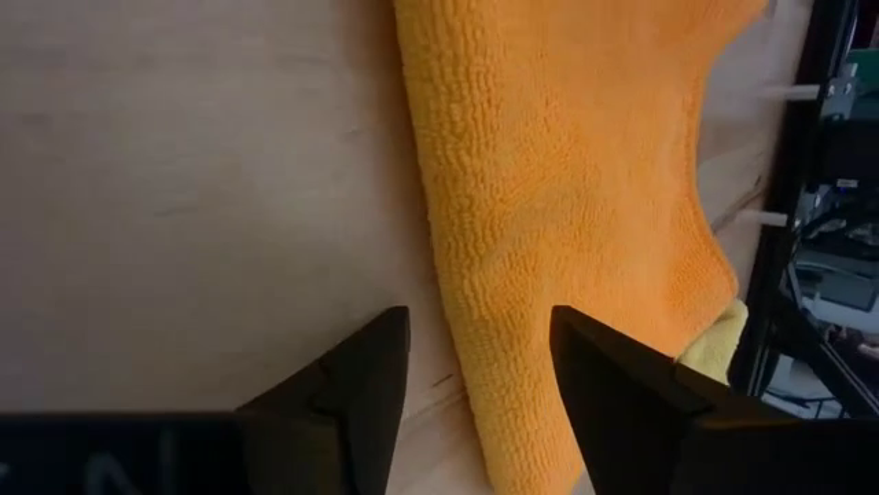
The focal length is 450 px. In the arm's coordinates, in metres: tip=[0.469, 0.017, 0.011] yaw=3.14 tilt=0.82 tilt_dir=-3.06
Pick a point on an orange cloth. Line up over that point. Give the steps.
Orange cloth: at (577, 179)
Spot straight below the gripper: (470, 323)
Gap right in the picture ~ 0.055 m
Gap up in the picture ~ 0.031 m
Picture right, in the arm's axes = (cos(yaw), sin(yaw)) = (cos(3.14), sin(3.14)) = (-1.000, 0.002)
Picture up, in the arm's axes = (-sin(yaw), cos(yaw)) = (-0.002, -1.000)
Move = gap right * picture right + gap up * picture up = 0.055 * (-1.000, 0.002) + 0.031 * (-0.002, -1.000) = (-0.055, -0.031) m
Target = tip + move = (0.469, 0.017) + (-0.055, -0.031) = (0.414, -0.014) m
Distance to move = sqrt((-0.055)**2 + (-0.031)**2) = 0.063 m
Lined up before moving (within 0.02 m)? 0.063 >= 0.02, so no
